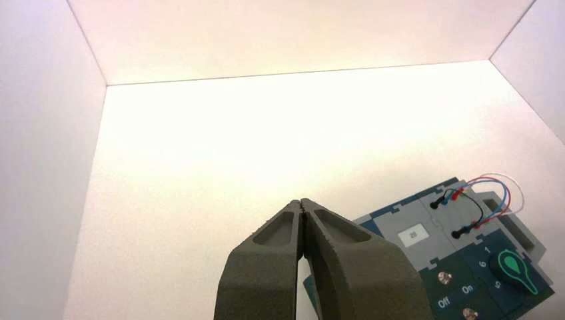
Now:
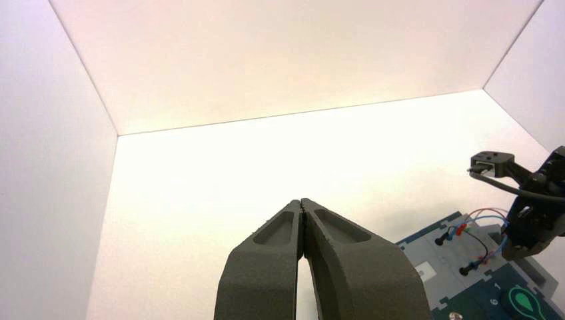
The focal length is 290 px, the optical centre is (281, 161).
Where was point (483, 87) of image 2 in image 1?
[489, 58]
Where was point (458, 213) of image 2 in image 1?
[455, 178]
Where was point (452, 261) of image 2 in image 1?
[445, 224]
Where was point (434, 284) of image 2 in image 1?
[425, 245]
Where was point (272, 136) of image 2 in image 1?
[269, 96]
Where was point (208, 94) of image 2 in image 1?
[204, 46]
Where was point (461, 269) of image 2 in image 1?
[453, 232]
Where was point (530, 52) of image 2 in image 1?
[544, 20]
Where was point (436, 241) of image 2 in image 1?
[431, 204]
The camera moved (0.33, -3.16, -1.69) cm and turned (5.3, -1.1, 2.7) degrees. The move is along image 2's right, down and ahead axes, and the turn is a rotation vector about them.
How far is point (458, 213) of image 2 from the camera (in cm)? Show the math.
Same point in image 1: (455, 178)
Lens distortion: small
With the camera's turn undone = (455, 178) rotated by (-5.3, 1.1, -2.7) degrees = (465, 197)
Parallax in y = 197 - 213 = -16 px
Pixels from centre = 197 - 161 = 36 px
Depth = (focal length × move down - pixels from centre × move ahead) / parallax = (290 × (-3.16) - 36 × (-1.69)) / (-16) = (-916.4 - (-60.84)) / (-16) = -855.56 / (-16) = 53.5 cm
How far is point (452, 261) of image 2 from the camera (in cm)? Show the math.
Same point in image 1: (445, 224)
Lens distortion: small
With the camera's turn undone = (445, 224) rotated by (-5.3, 1.1, -2.7) degrees = (460, 245)
Parallax in y = 245 - 261 = -16 px
Pixels from centre = 245 - 161 = 84 px
Depth = (focal length × move down - pixels from centre × move ahead) / parallax = (290 × (-3.16) - 84 × (-1.69)) / (-16) = (-916.4 - (-141.96)) / (-16) = -774.44 / (-16) = 48.4 cm
